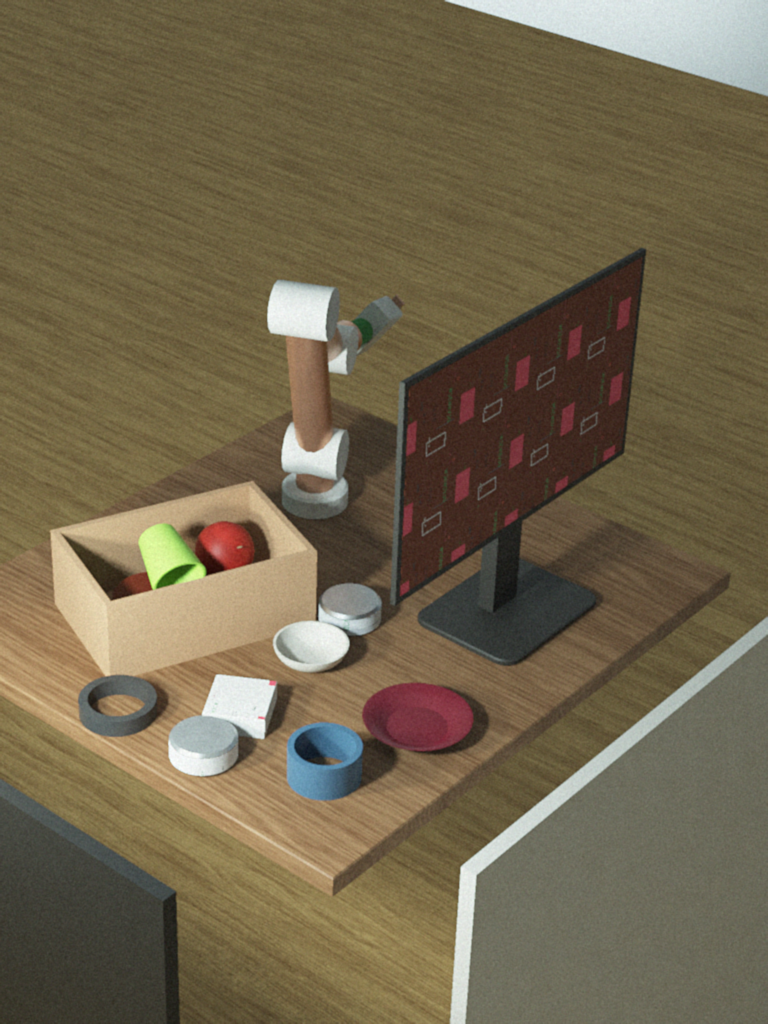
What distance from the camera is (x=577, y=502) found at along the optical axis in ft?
15.96

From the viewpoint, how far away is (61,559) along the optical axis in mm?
2791

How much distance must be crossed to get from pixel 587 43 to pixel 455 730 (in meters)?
5.33

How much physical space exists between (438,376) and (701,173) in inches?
167.23

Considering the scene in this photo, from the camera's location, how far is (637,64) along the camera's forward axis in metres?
7.39

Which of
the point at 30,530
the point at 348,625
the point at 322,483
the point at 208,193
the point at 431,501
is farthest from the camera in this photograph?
the point at 208,193

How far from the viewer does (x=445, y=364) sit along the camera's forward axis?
2522 millimetres

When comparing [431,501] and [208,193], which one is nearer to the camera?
[431,501]

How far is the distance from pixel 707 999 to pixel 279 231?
3.56 metres

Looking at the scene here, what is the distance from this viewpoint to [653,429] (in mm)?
5169

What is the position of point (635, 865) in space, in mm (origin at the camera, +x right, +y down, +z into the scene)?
(309, 435, 2565)

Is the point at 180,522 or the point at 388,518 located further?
the point at 388,518

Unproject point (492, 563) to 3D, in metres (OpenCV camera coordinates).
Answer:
(0.147, 0.070, 2.829)

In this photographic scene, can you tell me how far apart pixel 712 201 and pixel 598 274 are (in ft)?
12.36

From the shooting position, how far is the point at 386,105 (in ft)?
22.86

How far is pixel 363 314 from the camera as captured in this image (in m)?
3.32

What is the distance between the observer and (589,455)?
9.513ft
